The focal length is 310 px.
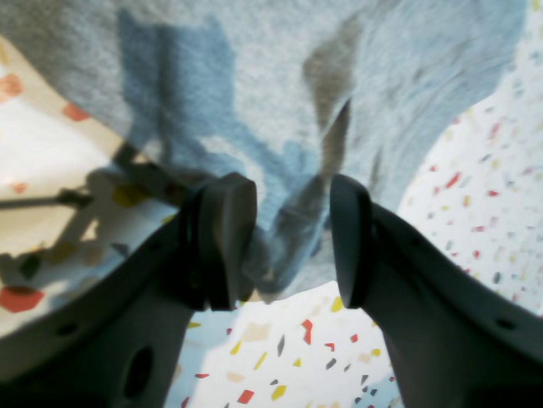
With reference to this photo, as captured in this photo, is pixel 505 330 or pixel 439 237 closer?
pixel 505 330

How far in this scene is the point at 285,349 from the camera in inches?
8.15

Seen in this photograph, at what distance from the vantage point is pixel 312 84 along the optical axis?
16.8 cm

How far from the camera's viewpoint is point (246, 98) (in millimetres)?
153

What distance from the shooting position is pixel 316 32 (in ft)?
0.531

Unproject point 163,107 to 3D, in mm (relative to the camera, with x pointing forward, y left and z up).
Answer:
(136, 47, 41)

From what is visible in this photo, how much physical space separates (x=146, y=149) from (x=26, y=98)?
0.143 feet

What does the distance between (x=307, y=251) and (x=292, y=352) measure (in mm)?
77

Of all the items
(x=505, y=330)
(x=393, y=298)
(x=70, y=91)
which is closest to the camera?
(x=505, y=330)

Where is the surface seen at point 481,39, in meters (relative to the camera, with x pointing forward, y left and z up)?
(0.225, -0.157, 0.122)

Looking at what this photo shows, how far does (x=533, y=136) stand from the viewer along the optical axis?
0.296m

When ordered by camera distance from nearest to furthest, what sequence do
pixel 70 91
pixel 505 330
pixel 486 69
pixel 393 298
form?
pixel 505 330, pixel 393 298, pixel 70 91, pixel 486 69

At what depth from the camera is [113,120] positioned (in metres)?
0.128

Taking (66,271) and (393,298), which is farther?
(66,271)

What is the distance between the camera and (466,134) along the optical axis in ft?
0.800

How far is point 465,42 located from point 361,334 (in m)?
0.230

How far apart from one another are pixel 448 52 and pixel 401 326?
0.213 m

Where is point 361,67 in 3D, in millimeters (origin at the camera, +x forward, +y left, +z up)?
(180, -53, 80)

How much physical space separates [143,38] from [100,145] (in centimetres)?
4.6

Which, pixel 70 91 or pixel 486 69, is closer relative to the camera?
pixel 70 91

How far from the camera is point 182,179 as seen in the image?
0.482ft

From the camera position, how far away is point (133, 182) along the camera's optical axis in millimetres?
138

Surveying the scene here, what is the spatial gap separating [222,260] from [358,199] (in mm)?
41
